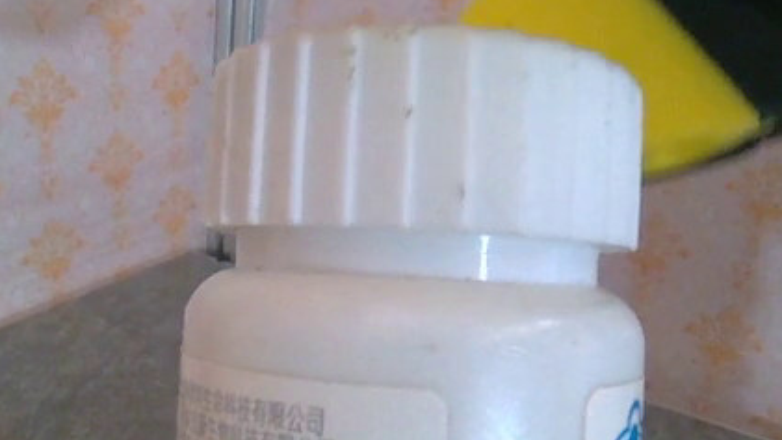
> How long is the ribbed white cap, as best you can tell?
A: 3.9 centimeters B: 0.6 centimeters C: 2.1 centimeters D: 1.2 centimeters
A
> Do you know how wide the ribbed white cap is?
1.5 centimeters
